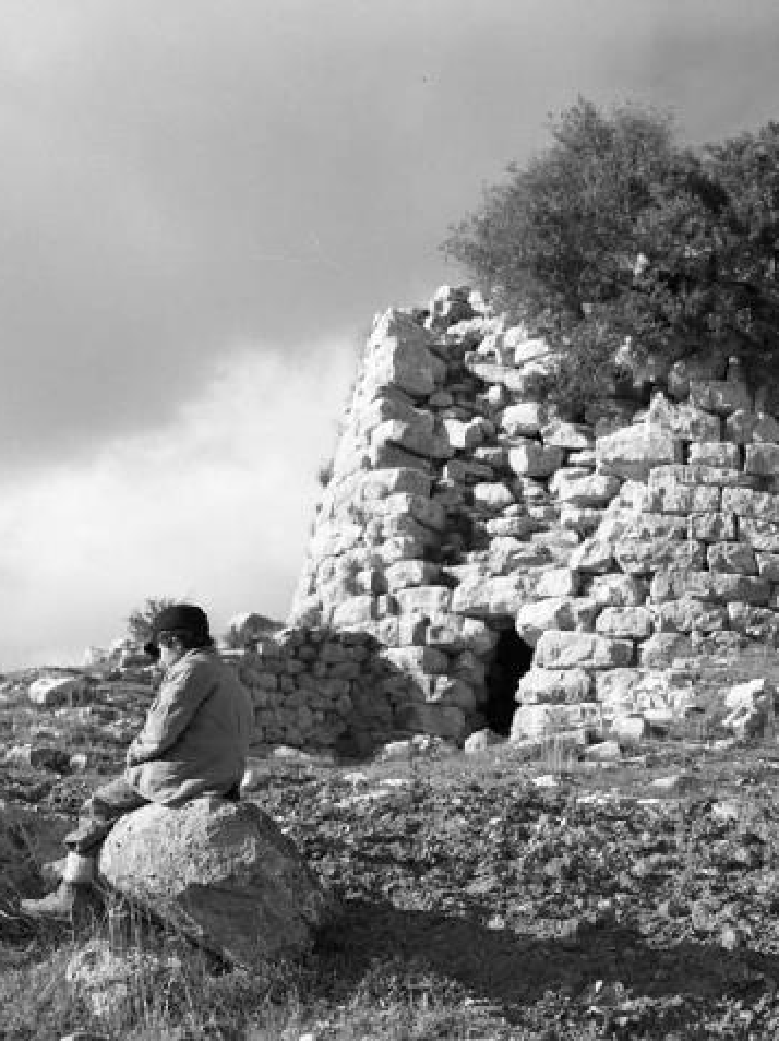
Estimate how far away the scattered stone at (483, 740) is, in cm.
1168.8
